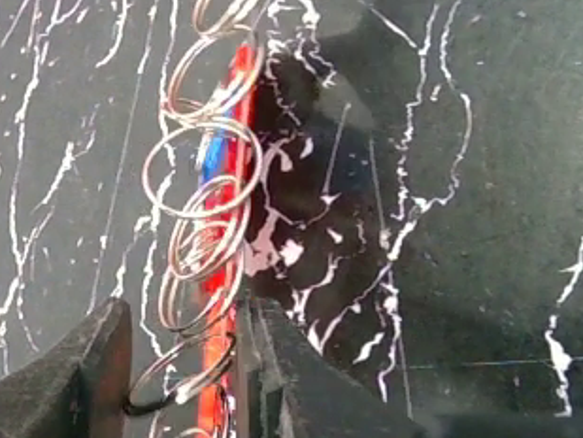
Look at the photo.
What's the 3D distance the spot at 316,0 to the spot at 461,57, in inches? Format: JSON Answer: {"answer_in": 1.9}
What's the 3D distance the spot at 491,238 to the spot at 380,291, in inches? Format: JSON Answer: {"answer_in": 1.3}
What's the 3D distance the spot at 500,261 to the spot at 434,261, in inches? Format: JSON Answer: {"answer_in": 0.7}
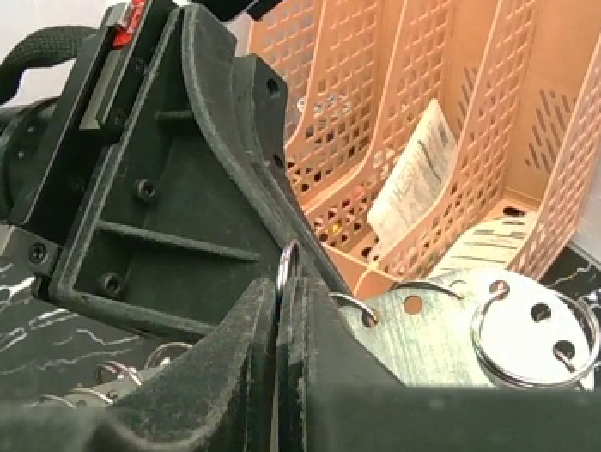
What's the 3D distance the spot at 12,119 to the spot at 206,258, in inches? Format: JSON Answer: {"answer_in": 4.1}
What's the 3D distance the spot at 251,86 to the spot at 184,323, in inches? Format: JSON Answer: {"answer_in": 3.4}
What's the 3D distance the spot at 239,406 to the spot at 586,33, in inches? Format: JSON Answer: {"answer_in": 22.6}
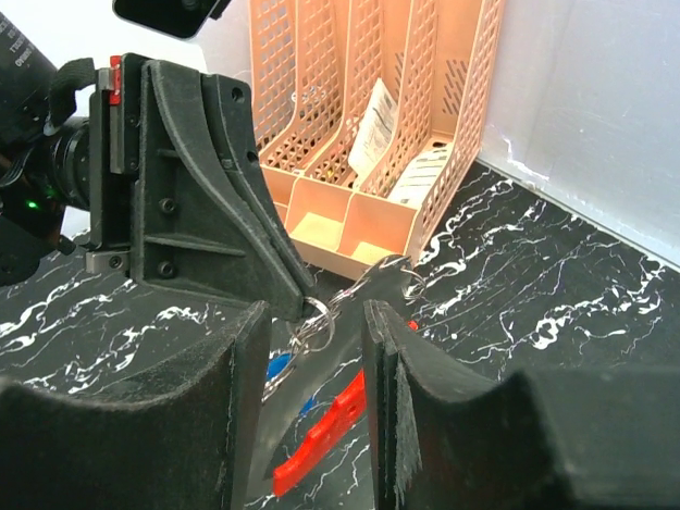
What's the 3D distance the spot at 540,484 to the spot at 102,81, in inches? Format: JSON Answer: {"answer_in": 8.1}
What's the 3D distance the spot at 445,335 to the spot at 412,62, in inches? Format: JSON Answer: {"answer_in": 13.6}
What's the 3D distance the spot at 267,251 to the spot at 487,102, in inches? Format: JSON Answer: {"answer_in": 22.3}
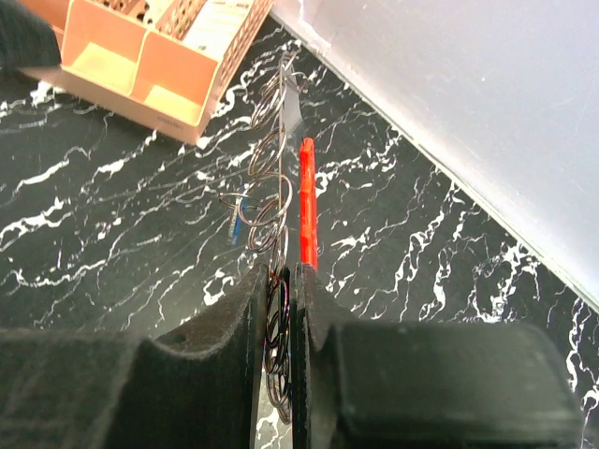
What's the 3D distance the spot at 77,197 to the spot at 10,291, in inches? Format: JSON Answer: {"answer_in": 4.4}
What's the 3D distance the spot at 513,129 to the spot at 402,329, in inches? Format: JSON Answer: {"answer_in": 22.4}
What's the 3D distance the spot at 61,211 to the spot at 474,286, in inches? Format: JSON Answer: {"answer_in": 20.6}
